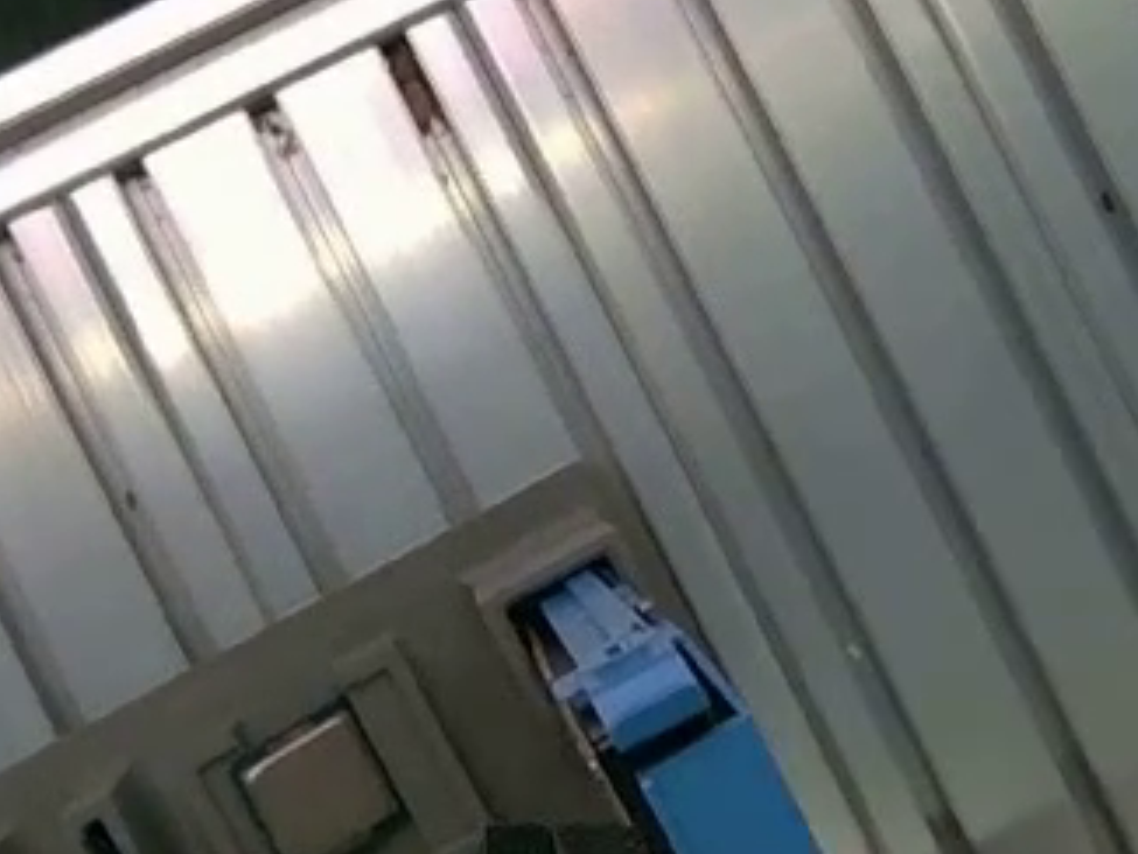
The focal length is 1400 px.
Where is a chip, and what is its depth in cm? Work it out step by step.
Pixel: (306, 789)
Edge pixels: (263, 825), (380, 760)
Size in pixels = √((380 − 263)² + (825 − 760)²) = 134 px
Actual size ≈ 3.3 cm
Distance = focal length × actual size / size in pixels = 1400 × 3.3 / 134 = 34.5 cm
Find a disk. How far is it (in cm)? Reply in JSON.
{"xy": [684, 775], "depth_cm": 21.8}
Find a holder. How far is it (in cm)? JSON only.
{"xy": [176, 705], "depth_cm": 36.4}
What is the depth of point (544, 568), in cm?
33.1
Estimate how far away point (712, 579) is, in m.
0.379
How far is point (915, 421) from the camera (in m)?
0.387
